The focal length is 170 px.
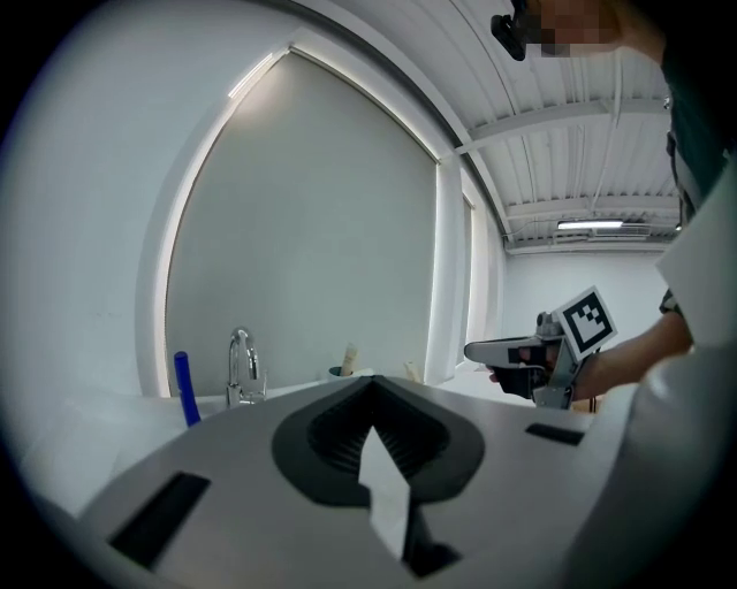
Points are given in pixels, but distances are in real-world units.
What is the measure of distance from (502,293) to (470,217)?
1.83 metres

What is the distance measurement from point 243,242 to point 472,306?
219.8cm

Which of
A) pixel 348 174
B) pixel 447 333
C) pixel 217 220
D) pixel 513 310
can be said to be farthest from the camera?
pixel 513 310

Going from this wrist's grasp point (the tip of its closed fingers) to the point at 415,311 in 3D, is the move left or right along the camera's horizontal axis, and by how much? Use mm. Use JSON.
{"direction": "right", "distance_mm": 296}

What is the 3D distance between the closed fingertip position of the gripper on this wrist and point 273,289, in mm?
557

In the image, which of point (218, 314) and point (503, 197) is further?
point (503, 197)

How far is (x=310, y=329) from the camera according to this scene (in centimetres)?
64.5

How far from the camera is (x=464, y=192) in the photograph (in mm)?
1745

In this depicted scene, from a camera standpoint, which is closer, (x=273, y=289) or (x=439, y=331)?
(x=273, y=289)

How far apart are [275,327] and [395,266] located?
0.69 meters

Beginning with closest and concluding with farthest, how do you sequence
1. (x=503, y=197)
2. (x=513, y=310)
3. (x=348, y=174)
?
1. (x=348, y=174)
2. (x=503, y=197)
3. (x=513, y=310)

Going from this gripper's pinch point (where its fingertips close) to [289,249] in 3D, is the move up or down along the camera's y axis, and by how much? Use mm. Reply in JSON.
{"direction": "up", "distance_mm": 219}

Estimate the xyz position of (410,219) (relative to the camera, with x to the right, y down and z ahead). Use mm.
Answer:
(271, -497, 1064)

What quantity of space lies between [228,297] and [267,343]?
7.87 inches

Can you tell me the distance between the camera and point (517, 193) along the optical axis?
186.8 cm

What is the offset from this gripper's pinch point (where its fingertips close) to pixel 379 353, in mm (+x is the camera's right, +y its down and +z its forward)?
(48, 264, 796)

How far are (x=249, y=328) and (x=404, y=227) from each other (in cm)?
96.6

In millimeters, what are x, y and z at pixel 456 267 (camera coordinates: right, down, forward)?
(651, -205, 1202)

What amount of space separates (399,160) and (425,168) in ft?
1.27

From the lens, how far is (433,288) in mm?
1290

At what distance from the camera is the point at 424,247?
118.4cm

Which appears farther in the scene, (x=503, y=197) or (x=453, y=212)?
(x=503, y=197)

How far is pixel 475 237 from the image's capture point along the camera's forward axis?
195.4cm

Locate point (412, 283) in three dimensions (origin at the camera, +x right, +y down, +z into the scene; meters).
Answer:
(0.281, -0.074, 1.093)

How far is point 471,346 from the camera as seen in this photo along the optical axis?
215 mm

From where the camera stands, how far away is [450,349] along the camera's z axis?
3.840ft

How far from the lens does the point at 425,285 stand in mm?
1200
